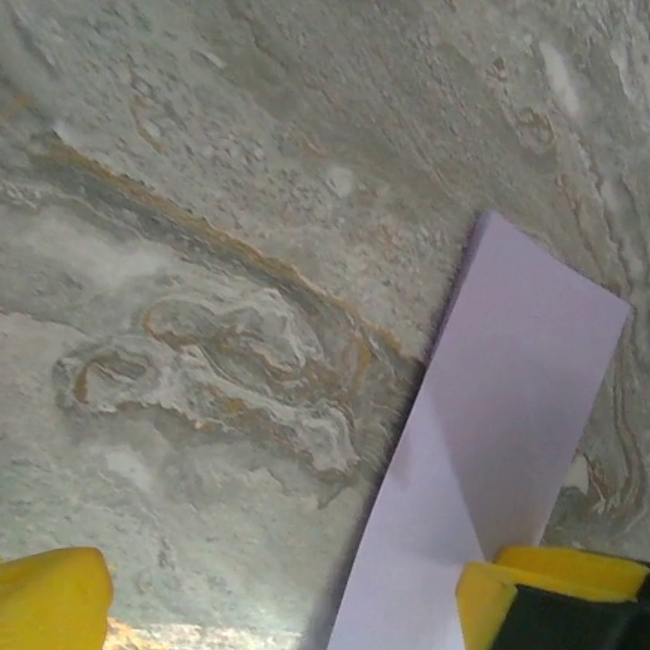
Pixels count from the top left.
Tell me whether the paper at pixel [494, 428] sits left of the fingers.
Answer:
No.
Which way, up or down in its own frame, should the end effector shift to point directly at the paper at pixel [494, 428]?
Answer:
Down.
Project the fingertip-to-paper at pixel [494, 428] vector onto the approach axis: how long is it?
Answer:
14.6 cm.
